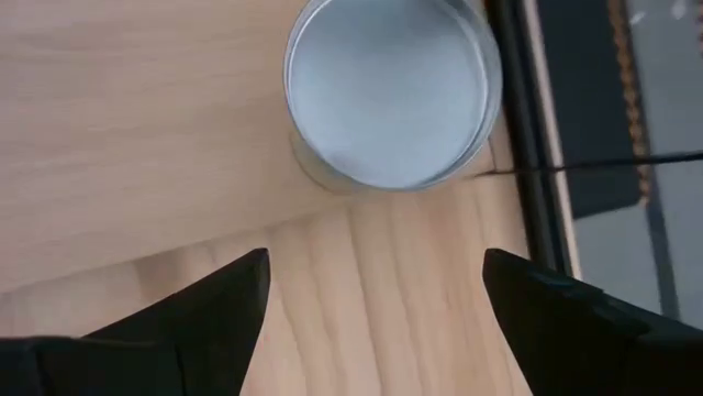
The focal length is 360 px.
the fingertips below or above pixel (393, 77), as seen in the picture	below
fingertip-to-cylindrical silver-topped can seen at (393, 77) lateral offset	0.4cm right
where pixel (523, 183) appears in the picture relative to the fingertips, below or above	above
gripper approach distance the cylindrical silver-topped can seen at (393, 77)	2.3cm
